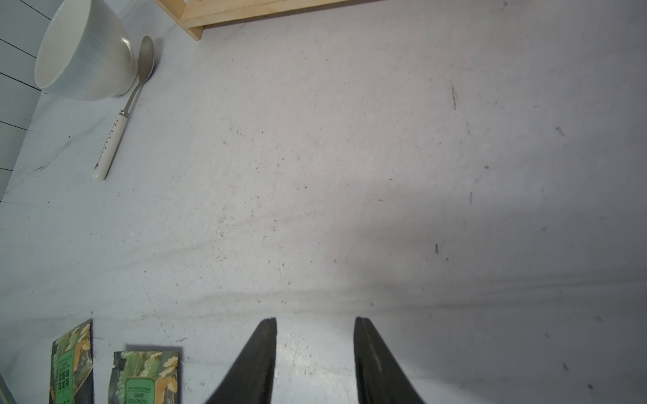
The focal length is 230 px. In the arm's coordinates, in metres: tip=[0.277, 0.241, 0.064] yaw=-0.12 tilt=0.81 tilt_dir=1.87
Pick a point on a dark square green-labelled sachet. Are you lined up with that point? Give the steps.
Dark square green-labelled sachet: pixel (70, 373)
Where the gripper would land if it went straight down: (348, 311)
Offset right in the image ≈ -0.292 m
Offset up in the image ≈ -0.076 m
Image right, in the arm's axes = (cos(yaw), sin(yaw)) = (cos(-0.12), sin(-0.12)) = (0.993, -0.120)
Image up, in the arm's axes = (-sin(yaw), cos(yaw)) = (0.120, 0.993)
Move = offset right × image right + offset up × image up = -0.292 × (0.993, -0.120) + (-0.076) × (0.120, 0.993) = (-0.299, -0.040) m
Target = tip + move = (0.277, 0.241) + (-0.299, -0.040) = (-0.022, 0.201) m
Distance to move = √((-0.299)² + (-0.040)²) = 0.302 m
Lined up (within 0.02 m)? 0.302 ≥ 0.02, so no
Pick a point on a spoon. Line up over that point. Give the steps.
Spoon: pixel (147, 51)
Where the gripper would land if it went straight down: (348, 311)
Offset right in the image ≈ -0.248 m
Offset up in the image ≈ 0.268 m
Image right, in the arm's axes = (cos(yaw), sin(yaw)) = (cos(-0.12), sin(-0.12)) = (0.993, -0.120)
Image up, in the arm's axes = (-sin(yaw), cos(yaw)) = (0.120, 0.993)
Move = offset right × image right + offset up × image up = -0.248 × (0.993, -0.120) + 0.268 × (0.120, 0.993) = (-0.214, 0.296) m
Target = tip + move = (0.277, 0.241) + (-0.214, 0.296) = (0.063, 0.537) m
Distance to move = √((-0.214)² + 0.296²) = 0.365 m
Lined up before moving (within 0.02 m)? 0.365 ≥ 0.02, so no
